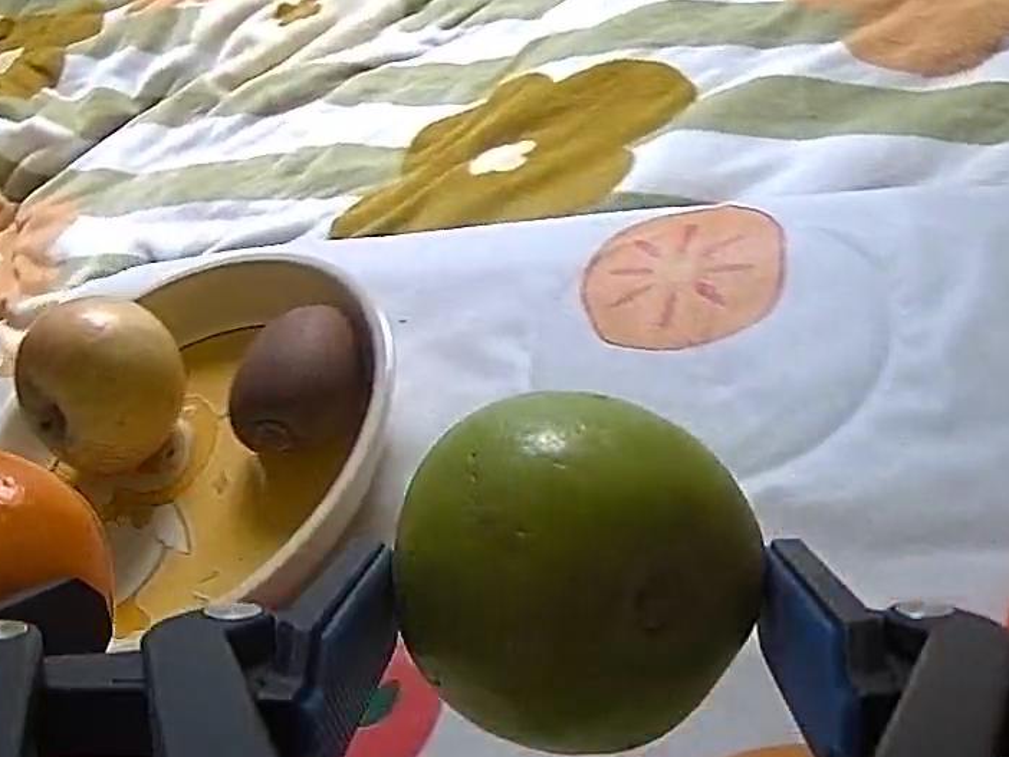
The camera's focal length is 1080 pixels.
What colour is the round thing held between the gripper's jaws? The round thing between the jaws is green.
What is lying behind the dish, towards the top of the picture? A striped cloth with a flower pattern lies behind the dish.
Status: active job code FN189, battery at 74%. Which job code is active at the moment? The active job code is FN189.
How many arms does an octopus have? An octopus has eight arms.
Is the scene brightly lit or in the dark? Brightly lit
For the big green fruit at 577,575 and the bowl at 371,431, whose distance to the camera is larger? The bowl.
